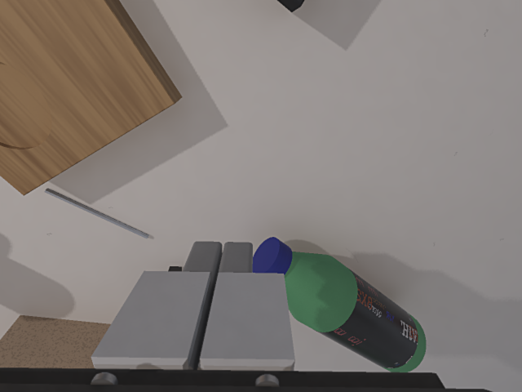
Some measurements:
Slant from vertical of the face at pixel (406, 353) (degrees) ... 68
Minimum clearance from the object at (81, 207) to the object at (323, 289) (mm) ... 83
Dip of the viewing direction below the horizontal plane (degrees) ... 60
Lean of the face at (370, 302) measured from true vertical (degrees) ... 30
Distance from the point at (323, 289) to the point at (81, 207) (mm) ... 181
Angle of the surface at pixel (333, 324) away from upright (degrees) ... 89
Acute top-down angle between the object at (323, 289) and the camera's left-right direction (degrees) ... 42
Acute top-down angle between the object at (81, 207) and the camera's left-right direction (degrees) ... 37
